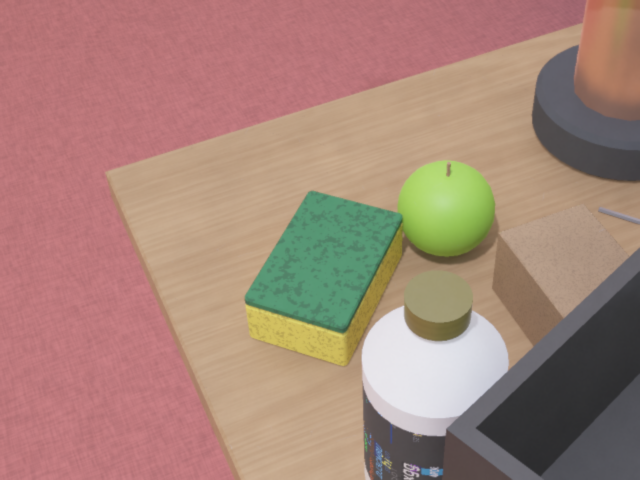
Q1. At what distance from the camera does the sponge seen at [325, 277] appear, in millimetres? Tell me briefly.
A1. Maybe 605 millimeters.

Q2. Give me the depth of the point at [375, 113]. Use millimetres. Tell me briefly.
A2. I'd estimate 765 millimeters.

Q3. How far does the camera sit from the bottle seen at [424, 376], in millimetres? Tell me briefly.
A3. I'd estimate 458 millimeters.

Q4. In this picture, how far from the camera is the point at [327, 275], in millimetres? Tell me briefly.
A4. It's about 606 millimeters away.

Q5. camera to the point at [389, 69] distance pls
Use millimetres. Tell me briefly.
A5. Somewhere near 2037 millimeters.

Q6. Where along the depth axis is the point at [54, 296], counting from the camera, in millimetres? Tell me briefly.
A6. Around 1663 millimeters.

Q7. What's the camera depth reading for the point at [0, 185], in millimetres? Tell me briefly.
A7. Roughly 1852 millimeters from the viewpoint.

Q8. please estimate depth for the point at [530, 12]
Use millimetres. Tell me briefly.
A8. Its depth is about 2150 millimeters.

